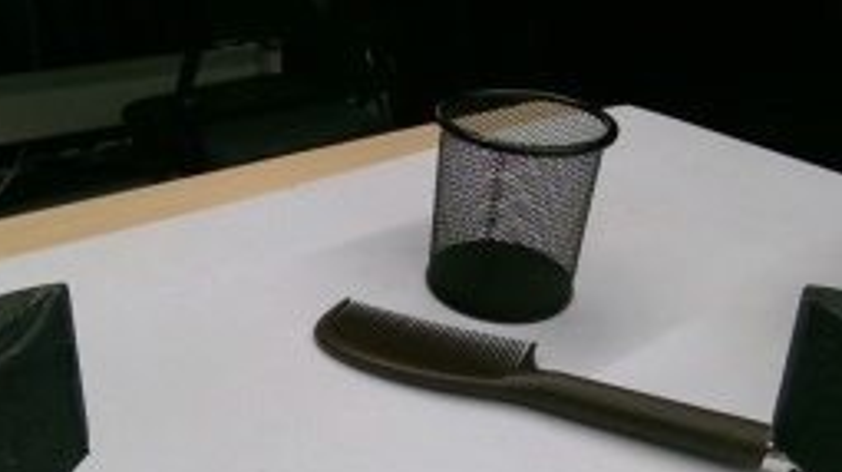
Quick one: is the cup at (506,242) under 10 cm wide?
yes
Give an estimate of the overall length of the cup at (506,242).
Estimated 12.8 cm.
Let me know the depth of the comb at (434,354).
Roughly 34.4 cm.
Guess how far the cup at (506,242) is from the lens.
Depth: 35.6 cm.
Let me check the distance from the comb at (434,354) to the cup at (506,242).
My estimate is 6.7 cm.
